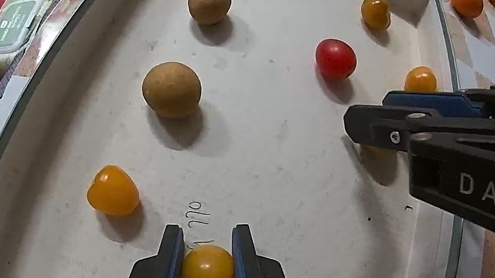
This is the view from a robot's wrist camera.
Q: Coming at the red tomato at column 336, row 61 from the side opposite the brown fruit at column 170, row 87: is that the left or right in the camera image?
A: right
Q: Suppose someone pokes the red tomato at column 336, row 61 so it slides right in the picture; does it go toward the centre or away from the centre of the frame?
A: away from the centre
